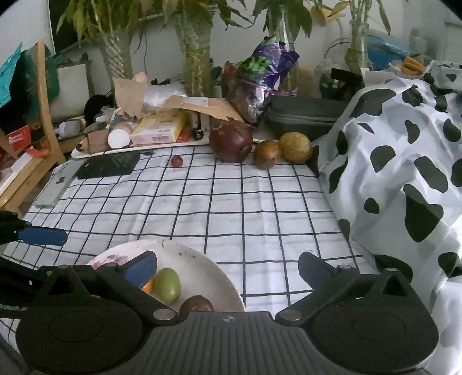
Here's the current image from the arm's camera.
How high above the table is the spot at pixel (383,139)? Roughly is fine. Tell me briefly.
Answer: It's 90 millimeters up.
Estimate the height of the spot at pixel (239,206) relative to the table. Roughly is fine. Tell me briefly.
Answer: It's 0 millimeters up.
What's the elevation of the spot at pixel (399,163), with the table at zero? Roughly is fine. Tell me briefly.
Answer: It's 74 millimeters up.
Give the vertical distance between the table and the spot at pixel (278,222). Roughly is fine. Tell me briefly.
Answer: It's 0 millimeters up.
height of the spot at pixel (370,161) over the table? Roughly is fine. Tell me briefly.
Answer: Its height is 66 millimeters.
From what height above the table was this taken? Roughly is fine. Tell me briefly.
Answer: It's 216 millimeters up.
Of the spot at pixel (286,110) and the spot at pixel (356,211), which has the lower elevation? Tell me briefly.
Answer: It's the spot at pixel (356,211).
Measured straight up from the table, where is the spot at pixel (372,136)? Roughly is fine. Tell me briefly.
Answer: It's 90 millimeters up.
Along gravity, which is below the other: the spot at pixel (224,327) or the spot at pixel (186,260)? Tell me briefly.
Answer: It's the spot at pixel (186,260).
